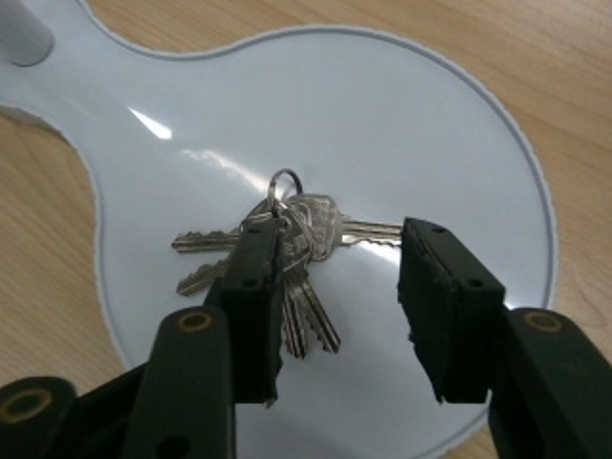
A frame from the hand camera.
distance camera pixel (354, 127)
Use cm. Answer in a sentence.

The distance between the lens and pixel (354, 127) is 16.2 cm.

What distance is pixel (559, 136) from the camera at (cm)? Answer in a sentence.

Pixel (559, 136) is at a depth of 16.9 cm.

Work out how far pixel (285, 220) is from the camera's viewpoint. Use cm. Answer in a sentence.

In camera coordinates, pixel (285, 220) has a depth of 15.4 cm.

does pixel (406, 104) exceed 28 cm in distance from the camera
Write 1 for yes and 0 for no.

0

